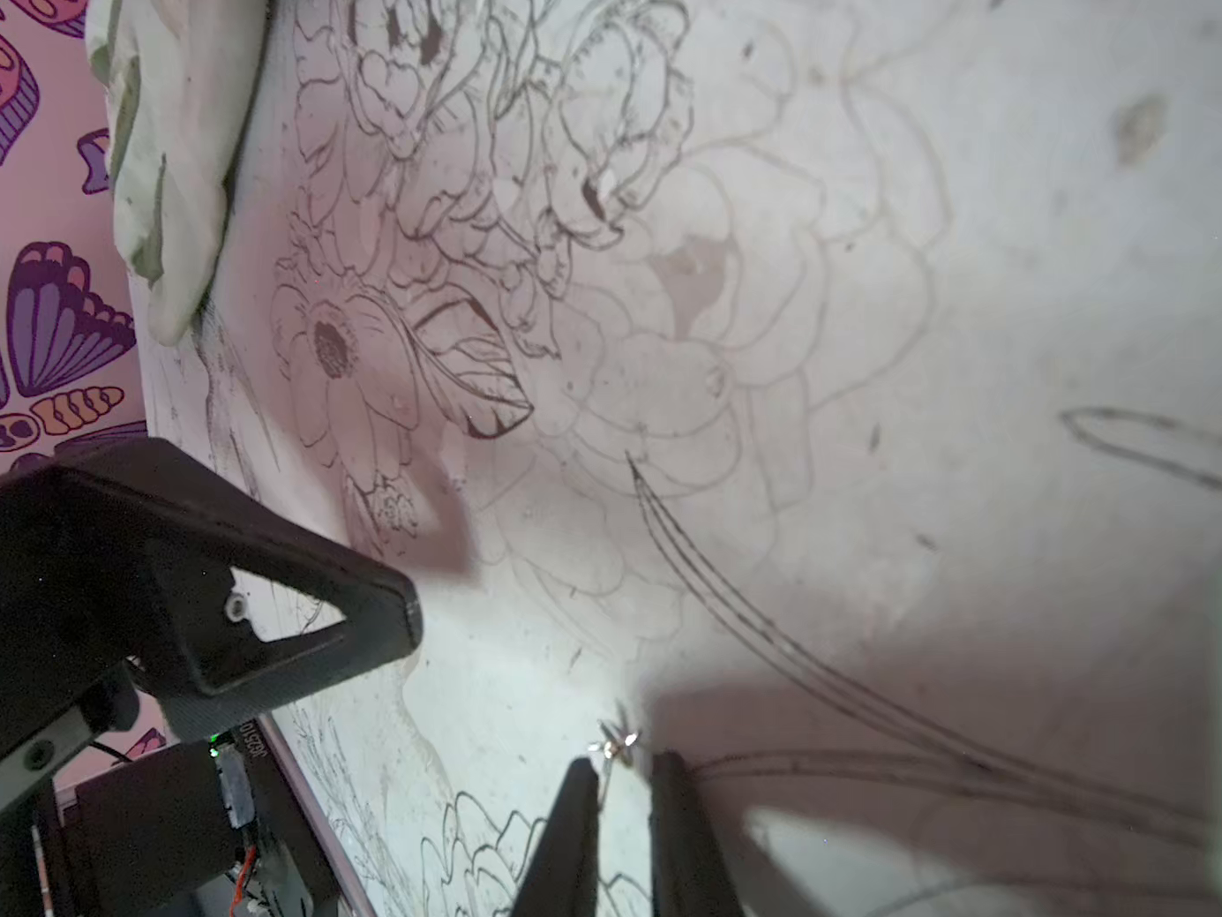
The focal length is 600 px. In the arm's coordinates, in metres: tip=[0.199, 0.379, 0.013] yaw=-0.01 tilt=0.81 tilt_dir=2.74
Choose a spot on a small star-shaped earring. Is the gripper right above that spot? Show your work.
Small star-shaped earring: at (621, 741)
Spot straight below the gripper: (655, 771)
Offset right in the picture ~ -0.008 m
Offset up in the picture ~ 0.001 m
Picture right, in the arm's axes = (cos(yaw), sin(yaw)) = (cos(-0.01), sin(-0.01)) = (1.000, -0.010)
Picture up, in the arm's axes = (-sin(yaw), cos(yaw)) = (0.010, 1.000)
Move = offset right * picture right + offset up * picture up = -0.008 * (1.000, -0.010) + 0.001 * (0.010, 1.000) = (-0.008, 0.001) m
Goal = tip + move = (0.199, 0.379) + (-0.008, 0.001) = (0.191, 0.380) m
Distance to move = sqrt((-0.008)**2 + 0.001**2) = 0.008 m
Lined up (within 0.02 m)? 0.008 < 0.02, so yes
